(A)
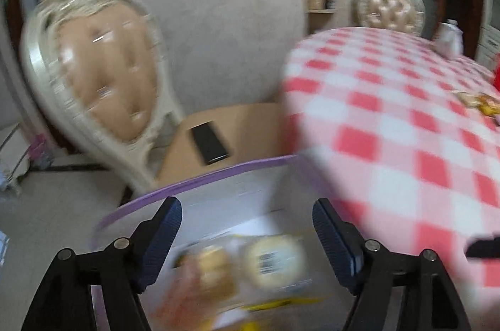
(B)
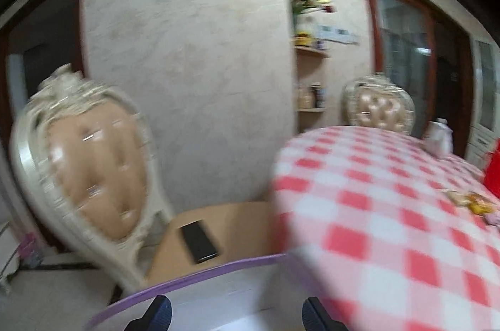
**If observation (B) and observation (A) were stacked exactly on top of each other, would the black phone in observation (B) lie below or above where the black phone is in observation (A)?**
below

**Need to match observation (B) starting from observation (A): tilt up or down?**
up

